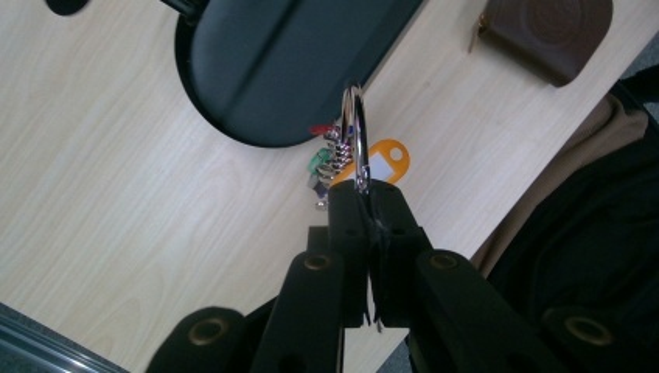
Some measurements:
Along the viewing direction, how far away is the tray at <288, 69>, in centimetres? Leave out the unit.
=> 30.2
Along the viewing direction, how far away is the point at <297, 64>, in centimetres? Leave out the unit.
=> 30.2
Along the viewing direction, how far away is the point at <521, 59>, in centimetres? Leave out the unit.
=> 30.4
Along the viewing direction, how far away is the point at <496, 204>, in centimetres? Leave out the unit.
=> 34.4
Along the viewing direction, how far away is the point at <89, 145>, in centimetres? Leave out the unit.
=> 29.7
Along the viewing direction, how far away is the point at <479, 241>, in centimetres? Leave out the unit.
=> 34.9
